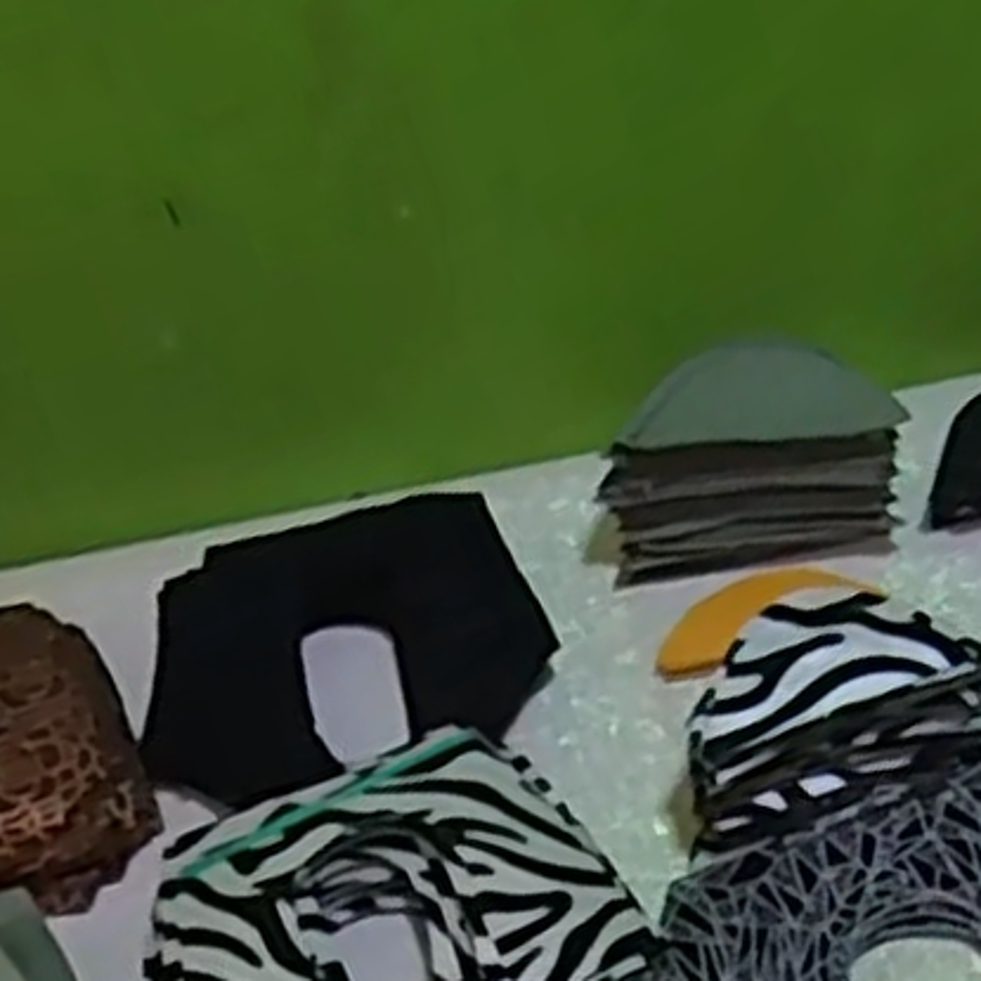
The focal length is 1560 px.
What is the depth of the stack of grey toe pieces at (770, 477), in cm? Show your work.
Edges: (597, 494), (894, 494)
Real span ≈ 13.2 cm
Span in the image = 894 − 597 = 297 px
Depth = focal length × real span ÷ span in the image = 1560 × 13.2 ÷ 297 = 69.3 cm
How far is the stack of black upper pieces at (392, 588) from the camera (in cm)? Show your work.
Edges: (141, 745), (556, 634)
Real span ≈ 18.1 cm
Span in the image = √((556 − 141)² + (745 − 634)²) = 430 px
Depth = focal length × real span ÷ span in the image = 1560 × 18.1 ÷ 430 = 65.7 cm
